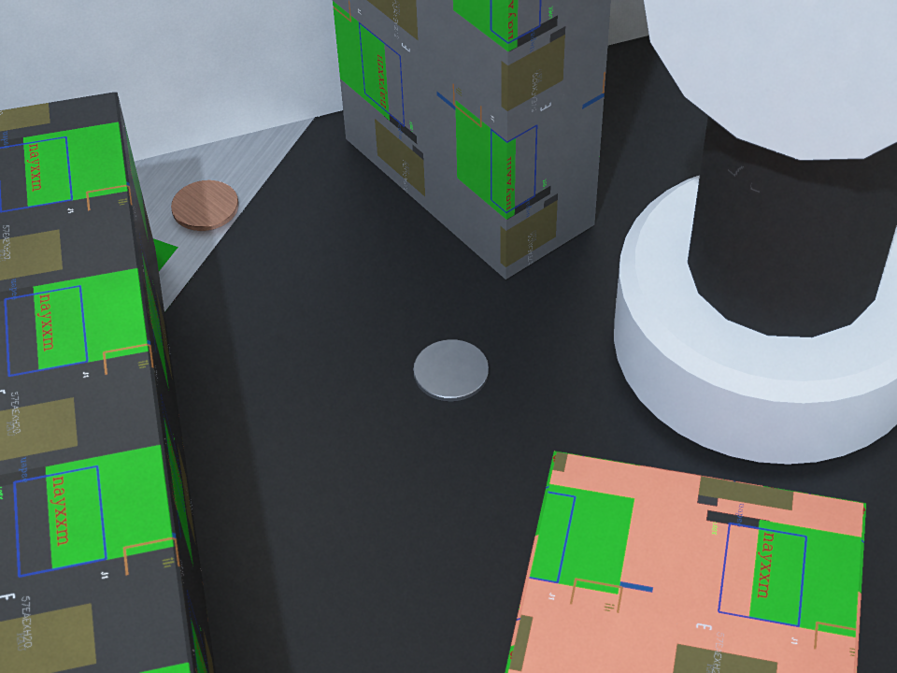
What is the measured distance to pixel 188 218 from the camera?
0.482 m

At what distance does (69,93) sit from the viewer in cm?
47.4

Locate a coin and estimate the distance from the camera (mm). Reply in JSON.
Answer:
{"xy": [205, 205], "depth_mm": 485}

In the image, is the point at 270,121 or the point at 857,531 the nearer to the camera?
the point at 857,531

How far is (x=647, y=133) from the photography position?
0.507m

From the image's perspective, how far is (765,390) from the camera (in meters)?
0.394

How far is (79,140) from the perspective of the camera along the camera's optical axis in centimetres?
41.3

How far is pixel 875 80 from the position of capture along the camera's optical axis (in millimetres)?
315

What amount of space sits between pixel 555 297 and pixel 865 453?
0.335 ft

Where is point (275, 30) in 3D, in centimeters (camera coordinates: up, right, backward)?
(9.7, -5.5, -48.3)

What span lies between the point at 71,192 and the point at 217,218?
86 mm

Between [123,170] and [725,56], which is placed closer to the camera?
[725,56]

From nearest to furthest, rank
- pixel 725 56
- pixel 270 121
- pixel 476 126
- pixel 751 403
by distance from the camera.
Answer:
1. pixel 725 56
2. pixel 751 403
3. pixel 476 126
4. pixel 270 121

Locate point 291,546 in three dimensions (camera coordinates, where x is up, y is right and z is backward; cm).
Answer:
(-5.6, -4.2, -40.4)

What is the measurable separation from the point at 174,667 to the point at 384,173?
226 millimetres

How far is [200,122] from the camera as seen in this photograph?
500 mm

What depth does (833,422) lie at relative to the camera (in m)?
0.401

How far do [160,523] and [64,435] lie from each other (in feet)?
0.115
